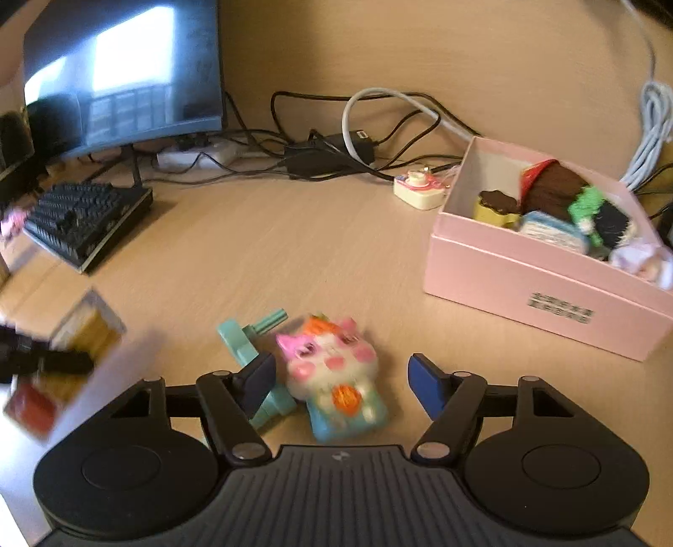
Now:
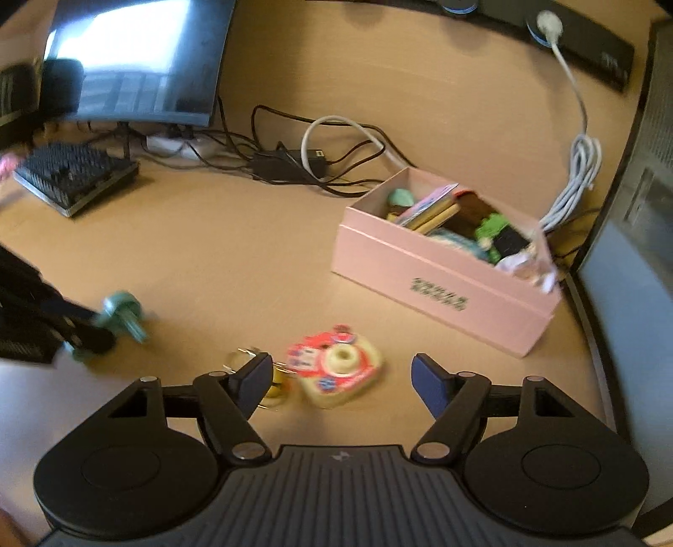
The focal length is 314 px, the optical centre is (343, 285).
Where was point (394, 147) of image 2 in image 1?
[450, 115]
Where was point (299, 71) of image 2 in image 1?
[315, 45]
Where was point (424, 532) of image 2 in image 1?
on the gripper
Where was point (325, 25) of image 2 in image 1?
out of view
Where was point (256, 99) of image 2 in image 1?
[272, 86]
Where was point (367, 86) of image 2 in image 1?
[402, 47]
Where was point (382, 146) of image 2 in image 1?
[436, 115]
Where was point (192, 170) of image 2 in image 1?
[215, 182]
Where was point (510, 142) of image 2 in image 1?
[577, 95]
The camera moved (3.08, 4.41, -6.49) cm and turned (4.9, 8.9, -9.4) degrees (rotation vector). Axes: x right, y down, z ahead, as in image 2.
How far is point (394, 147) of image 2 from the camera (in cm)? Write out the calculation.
Match in image 1: (450, 115)
Lens distortion: too large to triangulate
Depth by eye ≈ 41.7 cm
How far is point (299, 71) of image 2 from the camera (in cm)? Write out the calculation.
Match in image 1: (315, 45)
Lens distortion: too large to triangulate
Depth by eye ≈ 40.9 cm
